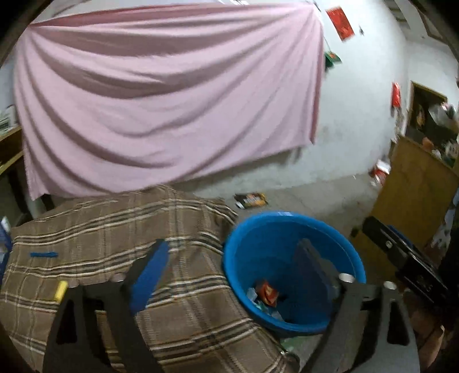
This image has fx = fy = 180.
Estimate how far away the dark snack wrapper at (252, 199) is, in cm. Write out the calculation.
Physical span ≈ 21.7 cm
Edges: (235, 201), (266, 199)
Span in pixels = √((266 − 235)² + (201 − 199)²) = 31 px
Depth = focal length × physical span ÷ span in pixels = 180 × 21.7 ÷ 31 = 126.0 cm
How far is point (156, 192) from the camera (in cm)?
27.3
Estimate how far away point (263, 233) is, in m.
0.365
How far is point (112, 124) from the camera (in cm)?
62.4
